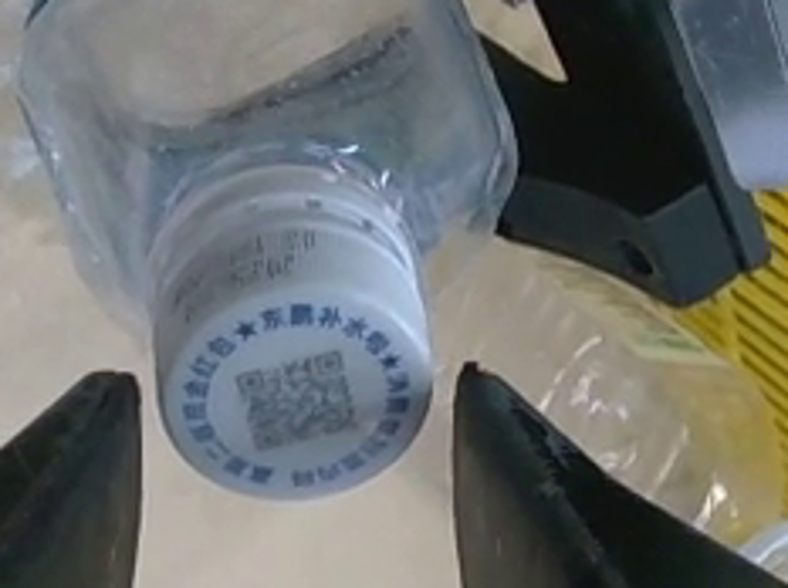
Compared with the spot now at the image centre, does the bottle at column 265, row 116 slip out of the picture earlier or later when the camera turns left?
A. earlier
B. later
B.
If you scatter-plot the objects' pixel coordinates on matplotlib's default y-up axes without inverting them, which of the white cap at column 289, row 319 or the bottle at column 265, row 116 is plotted lower?
A. the bottle
B. the white cap
A.
If we cropped this photo down to only its right half, would the bottle at column 265, row 116 still be in it?
A. yes
B. no
B.
